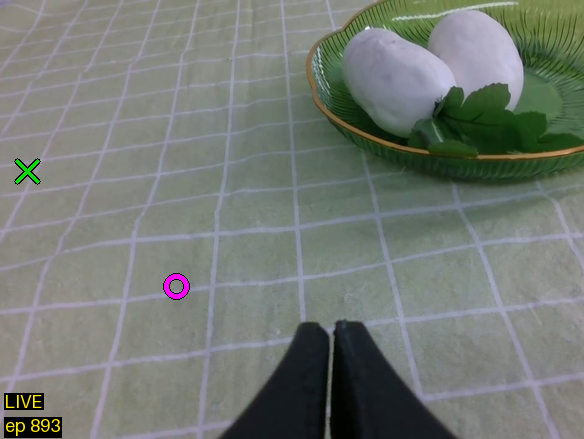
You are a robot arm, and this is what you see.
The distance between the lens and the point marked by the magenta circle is 30.2 cm.
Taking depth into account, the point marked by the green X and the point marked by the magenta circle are 19.0 cm apart.
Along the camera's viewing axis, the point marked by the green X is 41.9 cm out.
